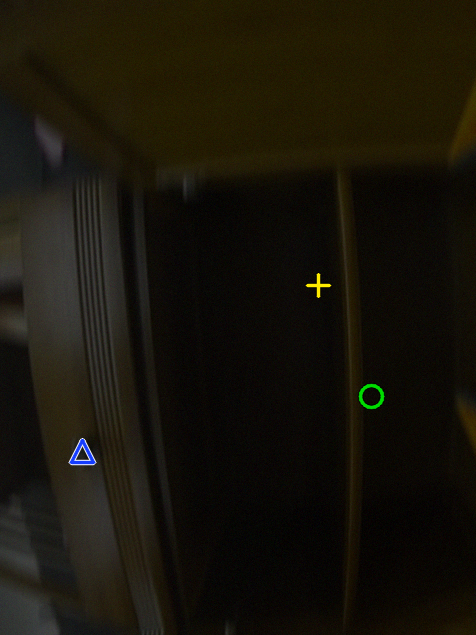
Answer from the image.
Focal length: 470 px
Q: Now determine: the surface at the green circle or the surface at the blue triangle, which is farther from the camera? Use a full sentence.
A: Of the surface at the green circle and the surface at the blue triangle, the one with the larger depth is the surface at the green circle.
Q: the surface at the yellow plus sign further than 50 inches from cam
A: No
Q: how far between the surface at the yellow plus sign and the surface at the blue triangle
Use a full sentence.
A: The surface at the yellow plus sign and the surface at the blue triangle are 19.2 inches apart.
